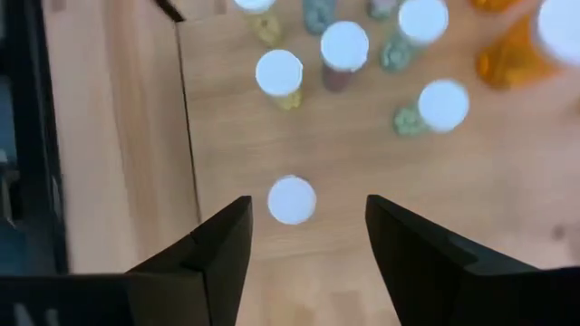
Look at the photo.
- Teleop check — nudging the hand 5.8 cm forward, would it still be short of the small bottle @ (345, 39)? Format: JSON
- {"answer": true}
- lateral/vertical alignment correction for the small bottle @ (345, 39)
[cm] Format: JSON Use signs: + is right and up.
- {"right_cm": 2.2, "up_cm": 6.2}
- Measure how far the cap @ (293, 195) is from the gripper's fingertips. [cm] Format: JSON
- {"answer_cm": 5.4}
